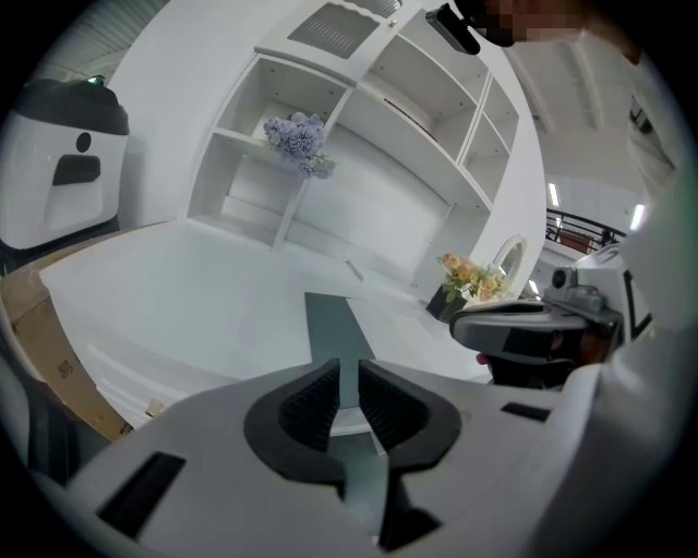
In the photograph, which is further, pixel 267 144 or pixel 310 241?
pixel 310 241

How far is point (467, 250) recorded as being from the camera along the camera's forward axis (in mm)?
635

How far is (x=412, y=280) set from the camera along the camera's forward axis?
892mm

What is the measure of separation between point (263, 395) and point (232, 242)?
0.425 m

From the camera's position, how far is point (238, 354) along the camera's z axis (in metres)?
0.142

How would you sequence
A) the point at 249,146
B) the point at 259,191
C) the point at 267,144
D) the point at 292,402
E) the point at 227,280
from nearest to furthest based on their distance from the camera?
the point at 292,402 < the point at 227,280 < the point at 267,144 < the point at 249,146 < the point at 259,191

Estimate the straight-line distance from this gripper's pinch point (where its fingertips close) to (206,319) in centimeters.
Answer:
17.6

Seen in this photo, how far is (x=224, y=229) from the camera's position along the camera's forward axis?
0.378m

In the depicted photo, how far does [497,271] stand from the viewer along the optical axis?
390mm

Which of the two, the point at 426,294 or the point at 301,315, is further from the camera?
the point at 426,294

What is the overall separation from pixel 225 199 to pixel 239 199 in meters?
0.055

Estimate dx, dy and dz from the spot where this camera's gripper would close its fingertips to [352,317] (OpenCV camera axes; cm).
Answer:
(0.2, 2.2, 20.7)

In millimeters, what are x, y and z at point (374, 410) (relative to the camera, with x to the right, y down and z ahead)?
(17, 82, 86)

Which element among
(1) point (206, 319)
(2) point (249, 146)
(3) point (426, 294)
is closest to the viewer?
(1) point (206, 319)

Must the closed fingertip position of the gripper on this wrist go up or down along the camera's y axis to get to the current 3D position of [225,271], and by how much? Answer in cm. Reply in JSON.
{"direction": "up", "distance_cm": 6.6}

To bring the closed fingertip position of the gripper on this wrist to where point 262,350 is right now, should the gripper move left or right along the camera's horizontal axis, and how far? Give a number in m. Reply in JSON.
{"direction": "left", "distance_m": 0.103}

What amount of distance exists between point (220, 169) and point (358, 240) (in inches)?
23.06

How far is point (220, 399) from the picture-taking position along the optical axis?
0.047m

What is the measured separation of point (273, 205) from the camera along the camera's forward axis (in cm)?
57.7

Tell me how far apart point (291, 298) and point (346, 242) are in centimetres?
47.3

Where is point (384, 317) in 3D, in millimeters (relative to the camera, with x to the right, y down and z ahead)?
(87, 92, 382)

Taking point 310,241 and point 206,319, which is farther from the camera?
point 310,241

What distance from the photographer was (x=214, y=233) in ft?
1.161

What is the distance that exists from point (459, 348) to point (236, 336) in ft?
1.798

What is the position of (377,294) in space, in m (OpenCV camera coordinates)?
(0.095, 0.050, 0.514)

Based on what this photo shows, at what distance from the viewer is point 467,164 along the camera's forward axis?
0.673 meters

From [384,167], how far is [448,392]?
77.8 centimetres
